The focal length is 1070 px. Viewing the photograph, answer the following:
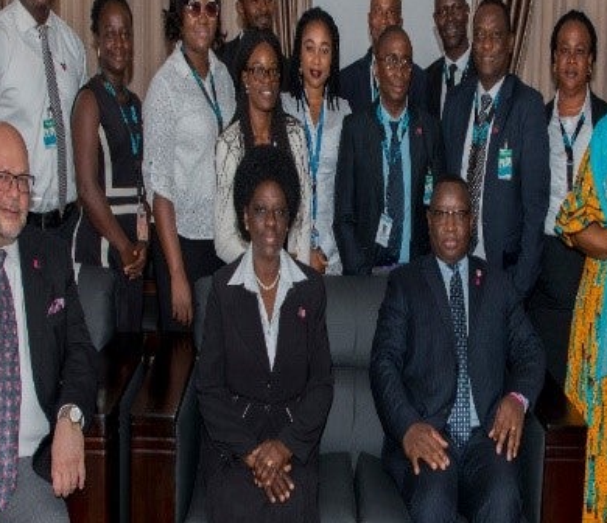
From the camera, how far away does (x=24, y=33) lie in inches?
175

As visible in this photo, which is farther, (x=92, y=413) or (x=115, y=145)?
(x=115, y=145)

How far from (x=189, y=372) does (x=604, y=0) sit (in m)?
4.42

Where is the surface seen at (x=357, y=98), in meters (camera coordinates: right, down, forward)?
(0.25, -0.76, 4.98)

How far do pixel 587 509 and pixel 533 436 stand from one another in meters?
0.42

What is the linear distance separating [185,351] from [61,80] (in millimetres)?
1340

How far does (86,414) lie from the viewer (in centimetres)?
319

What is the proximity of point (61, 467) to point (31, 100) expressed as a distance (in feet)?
6.06

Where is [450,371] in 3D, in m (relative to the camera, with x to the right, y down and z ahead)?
(0.48, 0.36, 3.50)

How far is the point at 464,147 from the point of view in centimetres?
435

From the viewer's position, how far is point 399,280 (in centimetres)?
363

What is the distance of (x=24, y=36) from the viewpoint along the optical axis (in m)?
4.44

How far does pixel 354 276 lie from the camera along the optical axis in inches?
158

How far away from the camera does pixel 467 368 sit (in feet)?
11.6

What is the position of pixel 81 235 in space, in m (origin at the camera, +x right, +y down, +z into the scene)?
(-0.91, -0.11, 4.47)

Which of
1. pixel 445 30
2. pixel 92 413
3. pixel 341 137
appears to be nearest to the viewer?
pixel 92 413

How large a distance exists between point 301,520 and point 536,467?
0.74 m

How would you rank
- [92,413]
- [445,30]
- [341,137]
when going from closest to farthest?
1. [92,413]
2. [341,137]
3. [445,30]

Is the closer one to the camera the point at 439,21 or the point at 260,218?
the point at 260,218

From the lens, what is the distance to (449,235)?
3530 mm

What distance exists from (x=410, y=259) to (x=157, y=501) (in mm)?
1530

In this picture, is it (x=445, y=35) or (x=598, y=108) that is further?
(x=445, y=35)

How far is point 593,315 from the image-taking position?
11.5 feet
